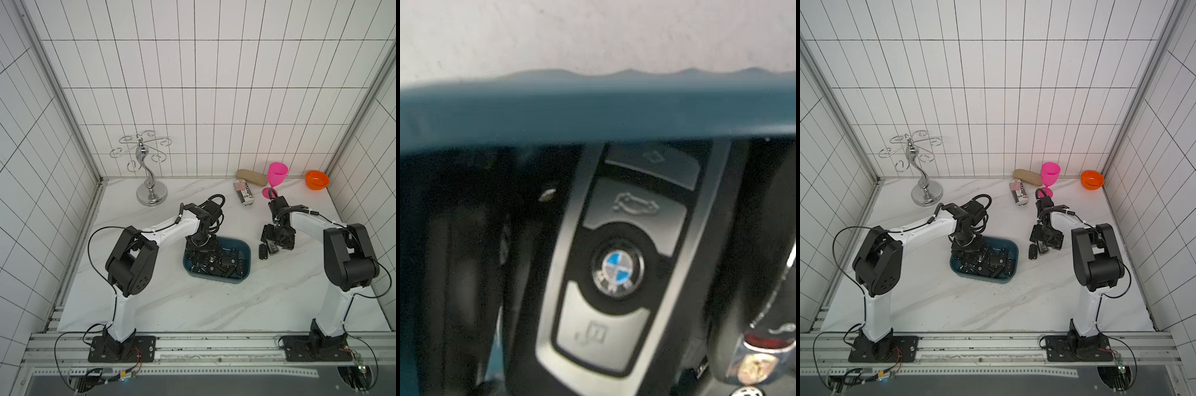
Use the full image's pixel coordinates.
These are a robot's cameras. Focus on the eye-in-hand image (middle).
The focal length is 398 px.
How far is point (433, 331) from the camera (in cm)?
8.5
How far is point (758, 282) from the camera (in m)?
0.090
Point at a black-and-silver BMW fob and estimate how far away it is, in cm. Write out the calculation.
Pixel: (615, 282)
Endpoints: (540, 249), (702, 304)
Apparent span = √((702 − 540)² + (304 − 249)²) = 171 px
Physical span ≈ 3.5 cm
Depth = focal length × physical span ÷ apparent span = 398 × 3.5 ÷ 171 = 8.1 cm
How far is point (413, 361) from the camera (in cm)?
9.7
